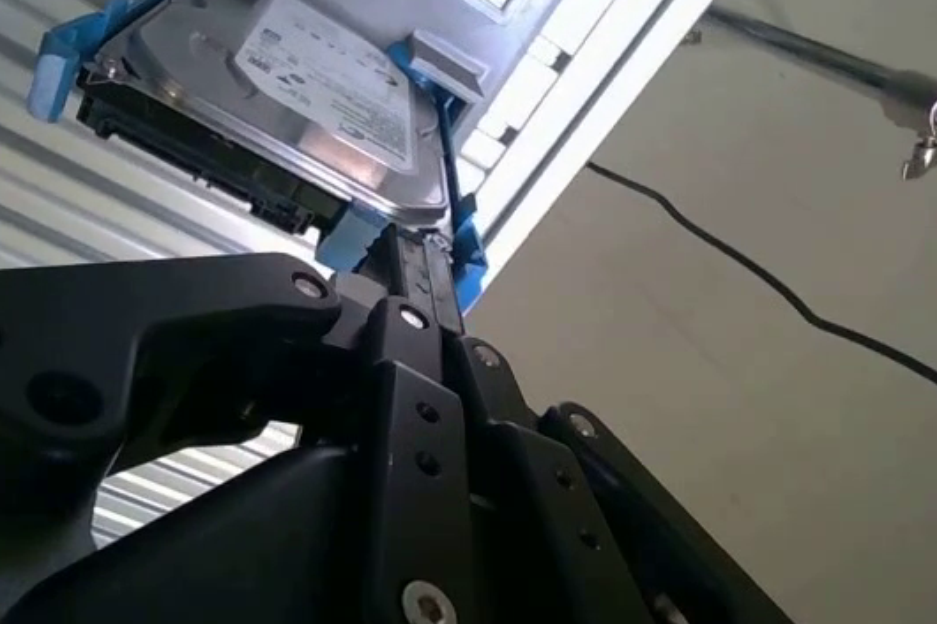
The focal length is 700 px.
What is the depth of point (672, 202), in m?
1.180
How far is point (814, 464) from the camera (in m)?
1.523
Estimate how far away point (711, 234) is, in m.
1.211
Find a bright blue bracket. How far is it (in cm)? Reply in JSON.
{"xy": [60, 68], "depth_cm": 15.2}
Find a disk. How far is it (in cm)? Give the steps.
Position in the image: (289, 82)
Endpoints: (127, 27), (444, 190)
Span in pixels = √((444 - 127)² + (190 - 27)²) = 356 px
True span ≈ 9.3 cm
Distance = focal length × true span / span in pixels = 700 × 9.3 / 356 = 18.3 cm
